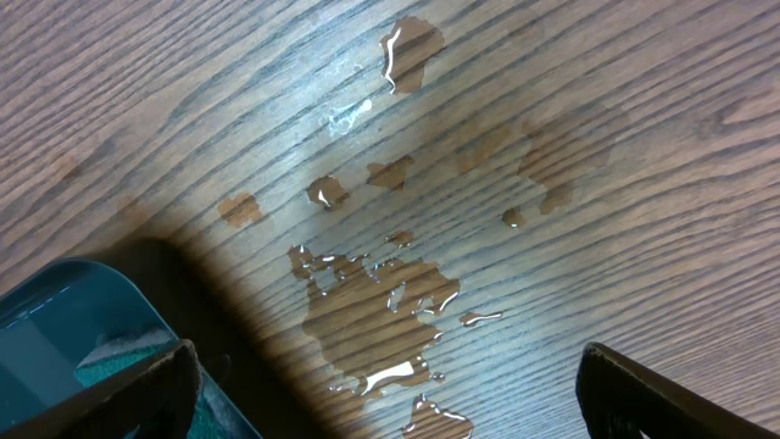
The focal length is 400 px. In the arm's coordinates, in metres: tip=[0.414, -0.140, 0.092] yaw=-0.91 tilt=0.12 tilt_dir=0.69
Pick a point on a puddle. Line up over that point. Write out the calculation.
Puddle: at (379, 306)
Spot straight below the gripper: (388, 228)
Error right in the picture ≈ -0.004 m
Error up in the picture ≈ -0.041 m
Picture right, in the arm's axes = (cos(yaw), sin(yaw)) = (cos(-0.91), sin(-0.91)) = (0.614, -0.790)
Picture up, in the arm's axes = (-sin(yaw), cos(yaw)) = (0.790, 0.614)
Move = error right · picture right + error up · picture up = -0.004 · (0.614, -0.790) + (-0.041) · (0.790, 0.614) = (-0.035, -0.022) m
Goal = tip + move = (0.414, -0.140) + (-0.035, -0.022) = (0.379, -0.162) m
Distance to move = √((-0.035)² + (-0.022)²) = 0.041 m
Lined up already (within 0.02 m)? 0.041 ≥ 0.02, so no
